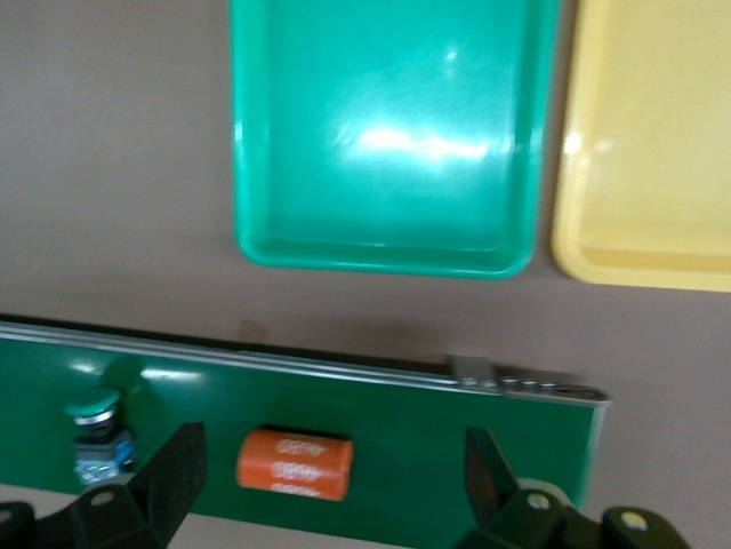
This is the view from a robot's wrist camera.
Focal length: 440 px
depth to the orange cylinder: 13.5 inches.
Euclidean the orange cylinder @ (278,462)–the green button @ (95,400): 6.7 inches.
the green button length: 1.7 inches.
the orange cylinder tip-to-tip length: 3.5 inches.
